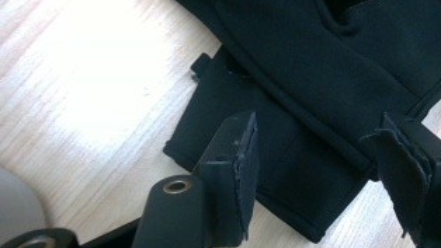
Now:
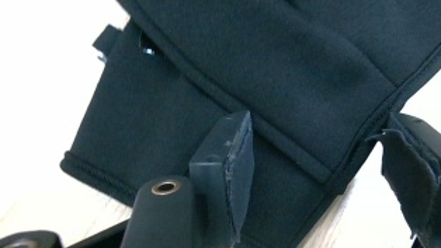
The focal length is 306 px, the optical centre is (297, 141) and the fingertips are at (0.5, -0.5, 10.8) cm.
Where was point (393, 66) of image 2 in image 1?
[416, 84]
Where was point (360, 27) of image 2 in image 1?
[388, 56]
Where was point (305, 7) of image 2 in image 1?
[348, 42]
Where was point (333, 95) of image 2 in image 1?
[370, 102]
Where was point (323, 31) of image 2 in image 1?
[362, 58]
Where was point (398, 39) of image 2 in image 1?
[417, 65]
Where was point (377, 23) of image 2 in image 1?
[401, 53]
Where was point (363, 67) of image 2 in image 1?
[391, 84]
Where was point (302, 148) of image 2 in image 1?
[348, 142]
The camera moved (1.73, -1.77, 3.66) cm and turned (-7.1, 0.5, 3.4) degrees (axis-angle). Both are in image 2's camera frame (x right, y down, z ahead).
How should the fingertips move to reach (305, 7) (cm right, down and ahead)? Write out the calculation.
Same point in image 1: (348, 42)
Lens distortion: small
Corrected for the turn = (348, 42) rotated by (7.1, -0.5, -3.4) degrees = (340, -5)
Shift in x = 340 − 305 = 35 px
Pixels from centre = 340 − 297 = 43 px
Depth = (focal length × move right − pixels from centre × move ahead) / shift = (306 × 1.73 − 43 × 3.66) / 35 = (529.38 − 157.38) / 35 = 372 / 35 = 10.6 cm
Right of the camera = (x − centre x) × depth / focal length = (305 − 297) × 10.6 / 306 = 0.3 cm
Down from the camera = (y − centre y) × depth / focal length = (7 − 141) × 10.6 / 306 = -4.6 cm
Offset = (right, down, depth) − fingertips = (0.3, -4.6, 10.6) − (0.5, -0.5, 10.8) = (-0.2, -4.1, -0.2) cm
Between the fingers? no
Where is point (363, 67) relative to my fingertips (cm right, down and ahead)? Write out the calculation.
Same point in image 1: (391, 84)
Lens distortion: too large to triangulate
Depth ≈ 11.3 cm
Right of the camera = (x − centre x) × depth / focal length = (363 − 297) × 11.3 / 306 = 2.4 cm
Down from the camera = (y − centre y) × depth / focal length = (67 − 141) × 11.3 / 306 = -2.7 cm
Offset = (right, down, depth) − fingertips = (2.4, -2.7, 11.3) − (0.5, -0.5, 10.8) = (1.9, -2.2, 0.5) cm
Between the fingers? no
